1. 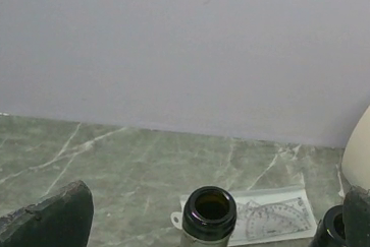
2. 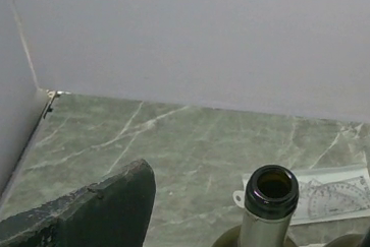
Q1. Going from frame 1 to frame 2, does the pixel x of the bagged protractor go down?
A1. no

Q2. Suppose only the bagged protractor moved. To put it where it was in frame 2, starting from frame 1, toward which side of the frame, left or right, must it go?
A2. right

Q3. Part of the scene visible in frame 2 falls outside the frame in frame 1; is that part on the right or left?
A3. left

